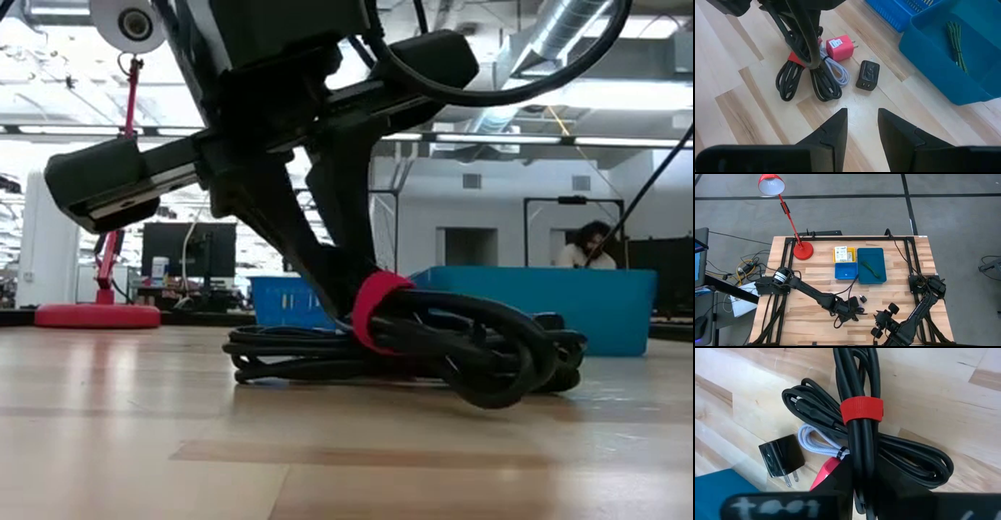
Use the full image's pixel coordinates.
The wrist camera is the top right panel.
Q: how far left-right is the black plug seen at (867, 74) relative to the hand
A: 19 millimeters right
Q: How much should the hand move in the plane perpendicular to the gripper's axis to point right at the pink charger seen at (840, 47)?
A: 25 millimeters left; 26 millimeters up
Q: After a 200 millimeters push forward along its pointing axis, is the end effector still shy of the pink charger seen at (840, 47)?
A: Nope
